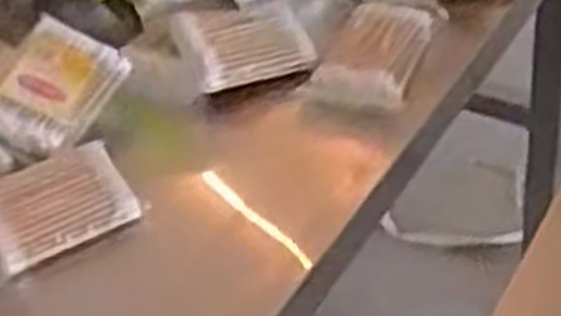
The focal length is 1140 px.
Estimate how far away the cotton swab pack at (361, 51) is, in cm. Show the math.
Edges: (396, 5), (348, 110)
Actual size ≈ 6.8 cm
Size in pixels = √((396 - 348)² + (110 - 5)²) = 115 px
Depth = focal length × actual size / size in pixels = 1140 × 6.8 / 115 = 67.4 cm
